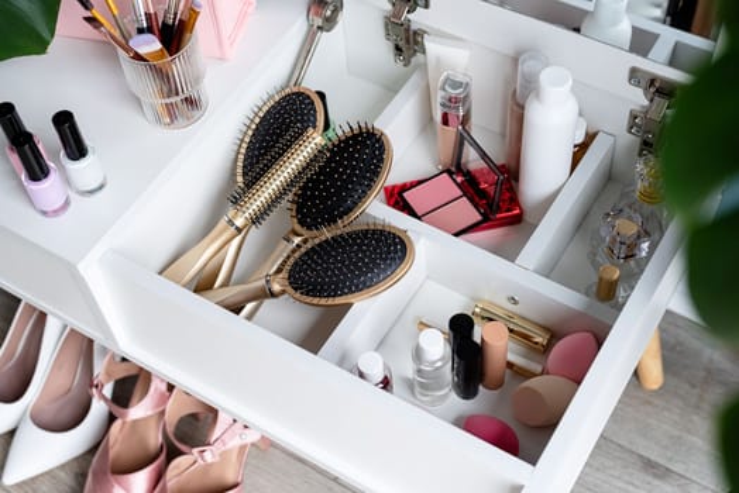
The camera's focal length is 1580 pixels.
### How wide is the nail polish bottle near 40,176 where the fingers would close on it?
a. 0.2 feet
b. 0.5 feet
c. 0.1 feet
c

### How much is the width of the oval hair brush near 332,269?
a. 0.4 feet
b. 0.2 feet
b

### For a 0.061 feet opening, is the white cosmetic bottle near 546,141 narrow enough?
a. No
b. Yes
a

